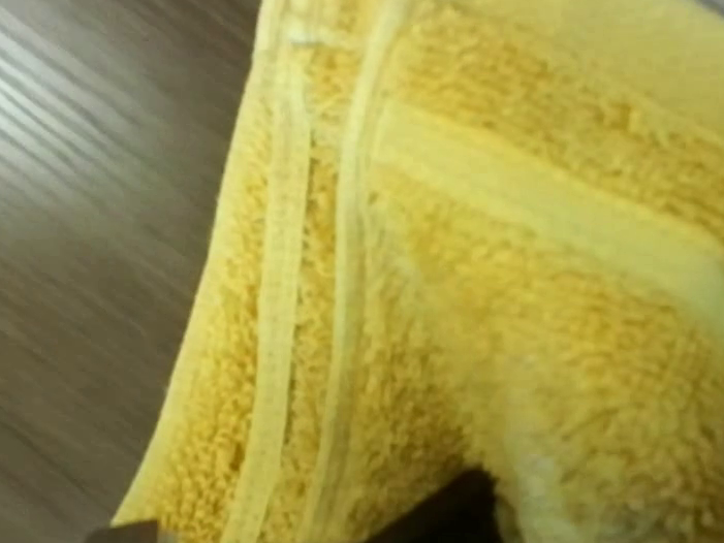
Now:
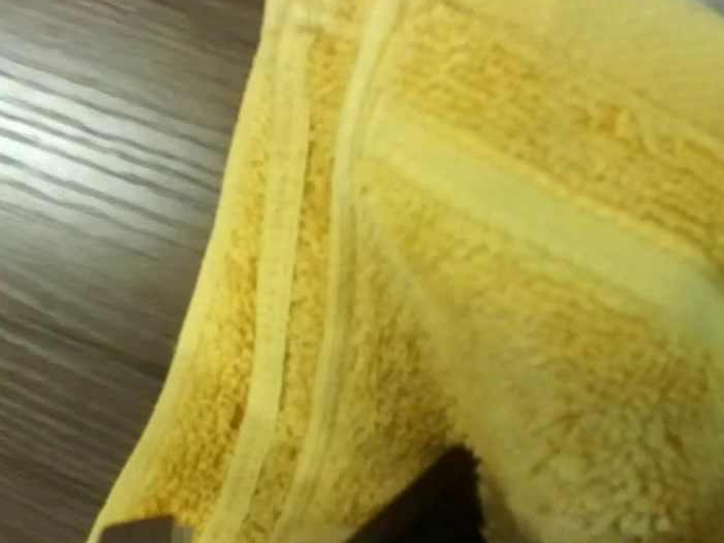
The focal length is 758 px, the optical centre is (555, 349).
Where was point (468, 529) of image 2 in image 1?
moved
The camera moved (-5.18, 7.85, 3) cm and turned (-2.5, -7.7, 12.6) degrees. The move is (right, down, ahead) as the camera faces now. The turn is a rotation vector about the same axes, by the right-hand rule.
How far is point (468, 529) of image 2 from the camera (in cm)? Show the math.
Match in image 1: it moved, so can't triangulate
Estimated depth ≈ 13.1 cm
